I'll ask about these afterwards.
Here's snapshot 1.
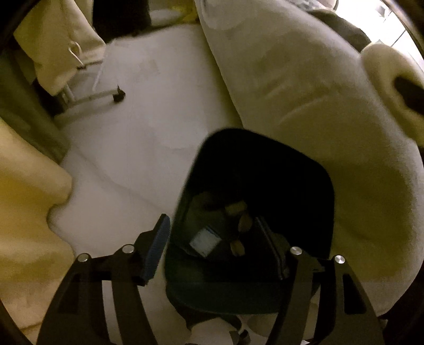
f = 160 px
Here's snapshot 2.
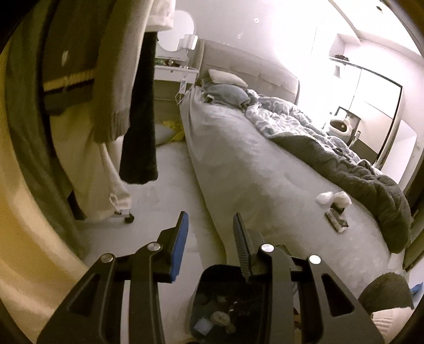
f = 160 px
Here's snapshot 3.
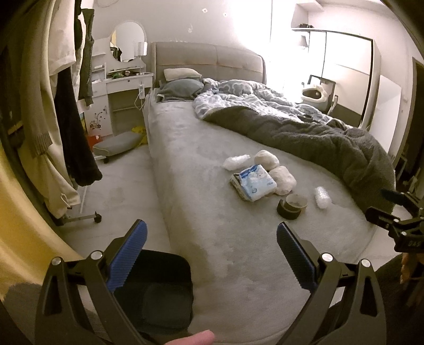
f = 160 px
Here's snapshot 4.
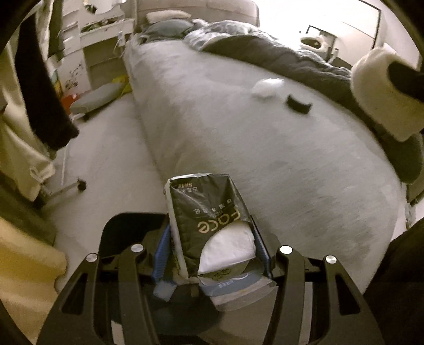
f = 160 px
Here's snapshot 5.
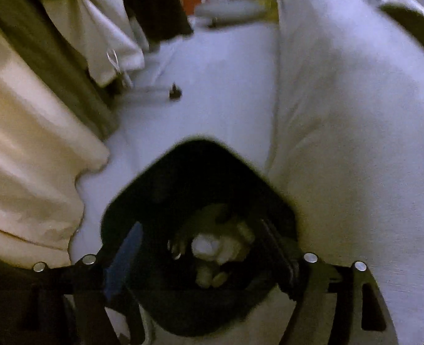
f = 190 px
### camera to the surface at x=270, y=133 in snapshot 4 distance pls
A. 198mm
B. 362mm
A

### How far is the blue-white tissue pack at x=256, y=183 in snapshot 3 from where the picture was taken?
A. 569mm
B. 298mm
B

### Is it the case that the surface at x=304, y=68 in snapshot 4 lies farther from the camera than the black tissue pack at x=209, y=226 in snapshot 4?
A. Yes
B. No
A

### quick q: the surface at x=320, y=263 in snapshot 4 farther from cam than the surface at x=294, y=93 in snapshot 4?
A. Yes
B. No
B

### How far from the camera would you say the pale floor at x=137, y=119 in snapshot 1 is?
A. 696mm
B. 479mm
B

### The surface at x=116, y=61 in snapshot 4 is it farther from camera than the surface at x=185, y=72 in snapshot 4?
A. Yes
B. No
A

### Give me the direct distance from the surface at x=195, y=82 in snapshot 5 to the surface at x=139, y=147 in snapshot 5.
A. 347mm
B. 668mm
A

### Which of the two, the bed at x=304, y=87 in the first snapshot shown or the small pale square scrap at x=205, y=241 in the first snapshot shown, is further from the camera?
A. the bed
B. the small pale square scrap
B

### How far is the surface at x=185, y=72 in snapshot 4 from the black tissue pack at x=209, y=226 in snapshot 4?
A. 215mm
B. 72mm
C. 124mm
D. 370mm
D

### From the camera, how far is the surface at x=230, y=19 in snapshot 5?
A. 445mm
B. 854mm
B

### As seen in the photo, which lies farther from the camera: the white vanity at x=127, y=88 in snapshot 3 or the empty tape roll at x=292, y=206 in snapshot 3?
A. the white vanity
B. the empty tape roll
A

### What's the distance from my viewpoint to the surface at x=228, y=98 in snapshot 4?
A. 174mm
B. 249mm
B

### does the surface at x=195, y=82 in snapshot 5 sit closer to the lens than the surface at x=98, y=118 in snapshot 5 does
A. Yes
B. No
B

